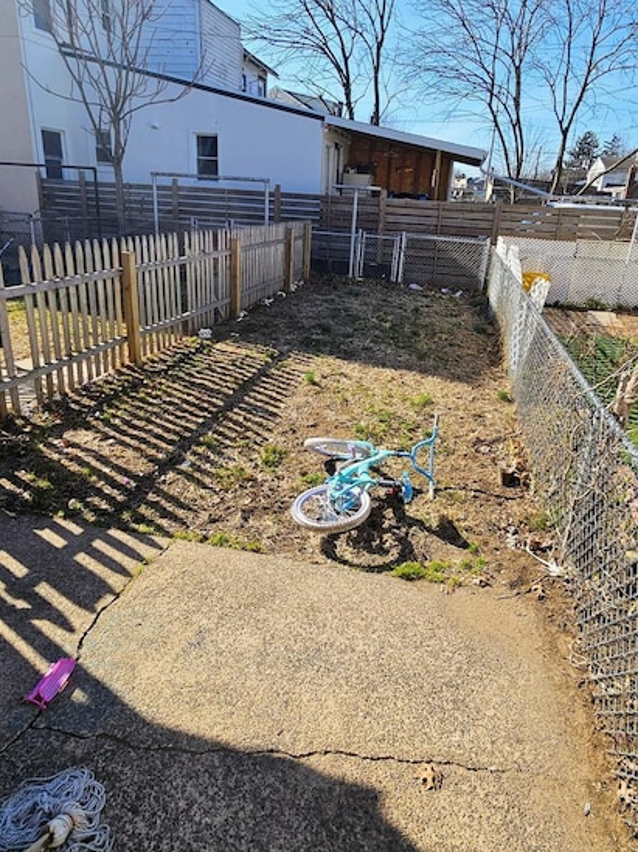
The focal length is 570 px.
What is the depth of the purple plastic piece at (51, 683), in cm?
256.4
